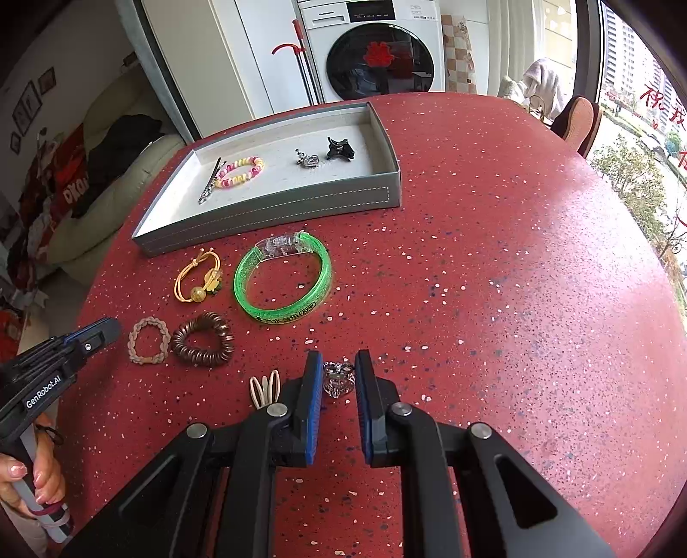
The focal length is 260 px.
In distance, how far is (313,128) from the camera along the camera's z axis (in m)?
0.334

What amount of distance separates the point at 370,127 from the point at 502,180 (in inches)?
7.69

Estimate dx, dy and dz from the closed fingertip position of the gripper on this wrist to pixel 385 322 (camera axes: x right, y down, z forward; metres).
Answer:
(0.030, -0.018, 0.035)

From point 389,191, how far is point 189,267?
19.1cm

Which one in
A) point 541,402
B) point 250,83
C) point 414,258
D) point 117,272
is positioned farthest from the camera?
point 250,83

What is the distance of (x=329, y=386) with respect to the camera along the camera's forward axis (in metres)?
0.125

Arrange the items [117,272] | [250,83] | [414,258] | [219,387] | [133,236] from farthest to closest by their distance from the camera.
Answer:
1. [250,83]
2. [117,272]
3. [133,236]
4. [414,258]
5. [219,387]

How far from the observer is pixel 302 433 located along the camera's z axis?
6.6cm

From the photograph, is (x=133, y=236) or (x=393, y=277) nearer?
(x=393, y=277)

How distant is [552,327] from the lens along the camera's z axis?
0.441ft

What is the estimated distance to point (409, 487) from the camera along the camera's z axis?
0.045 metres

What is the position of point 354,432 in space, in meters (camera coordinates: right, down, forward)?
(0.010, 0.078, 0.132)

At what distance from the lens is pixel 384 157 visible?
0.247 meters

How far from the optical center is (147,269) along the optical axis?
251mm

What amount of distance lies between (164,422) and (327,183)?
22.6cm

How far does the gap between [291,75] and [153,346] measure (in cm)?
130.8

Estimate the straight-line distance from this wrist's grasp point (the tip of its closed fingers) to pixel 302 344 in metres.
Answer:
0.044

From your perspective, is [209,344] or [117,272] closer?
[209,344]

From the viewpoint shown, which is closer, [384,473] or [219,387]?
[384,473]

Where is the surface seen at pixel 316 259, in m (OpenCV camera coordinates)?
(-0.016, -0.026, 0.203)

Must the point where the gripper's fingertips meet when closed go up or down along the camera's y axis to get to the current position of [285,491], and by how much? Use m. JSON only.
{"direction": "down", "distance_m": 0.077}

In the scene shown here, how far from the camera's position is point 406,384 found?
141 mm

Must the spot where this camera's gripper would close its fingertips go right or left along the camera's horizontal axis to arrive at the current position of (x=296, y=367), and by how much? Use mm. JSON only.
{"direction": "left", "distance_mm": 26}

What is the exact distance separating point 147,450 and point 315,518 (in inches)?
5.50

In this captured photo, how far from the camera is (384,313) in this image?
167mm

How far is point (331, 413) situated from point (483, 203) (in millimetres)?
214

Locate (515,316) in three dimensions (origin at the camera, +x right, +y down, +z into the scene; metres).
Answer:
(0.119, 0.016, 0.146)
